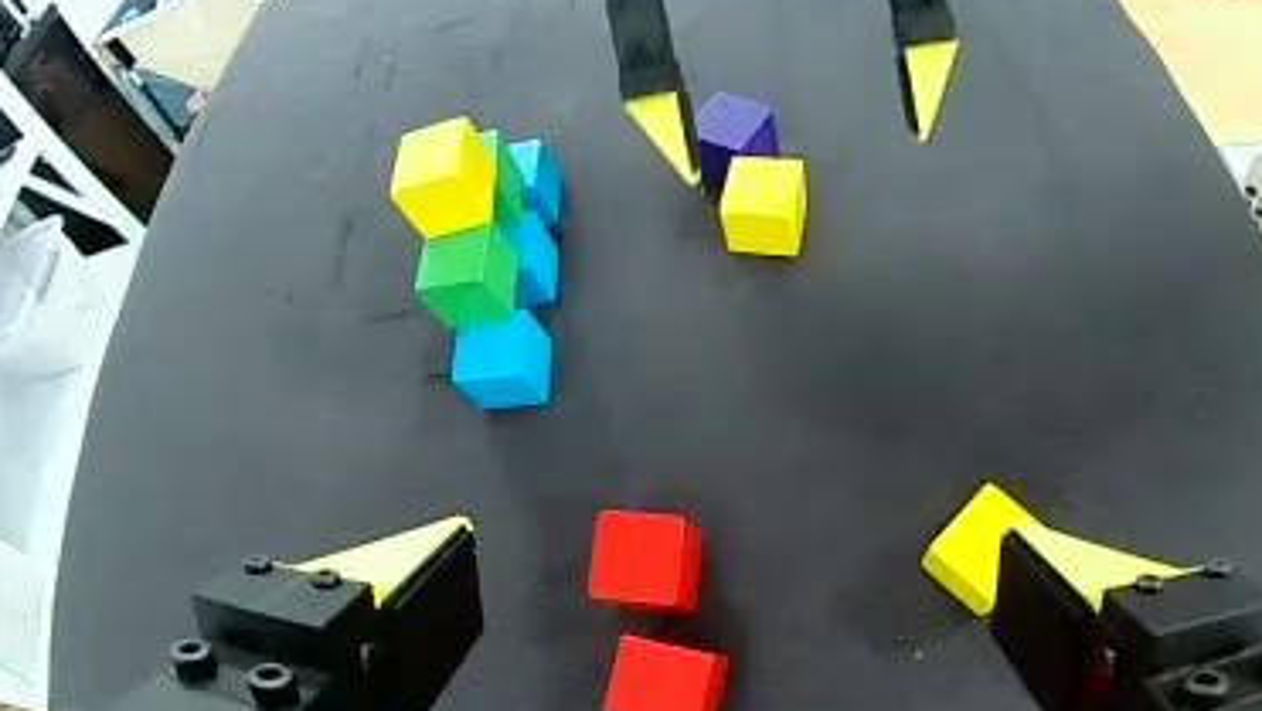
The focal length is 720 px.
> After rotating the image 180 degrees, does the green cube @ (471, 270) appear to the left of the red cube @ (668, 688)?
No
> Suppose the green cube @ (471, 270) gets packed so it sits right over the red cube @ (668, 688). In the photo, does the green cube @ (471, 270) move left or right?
Right
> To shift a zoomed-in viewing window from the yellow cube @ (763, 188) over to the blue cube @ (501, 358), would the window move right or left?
Left
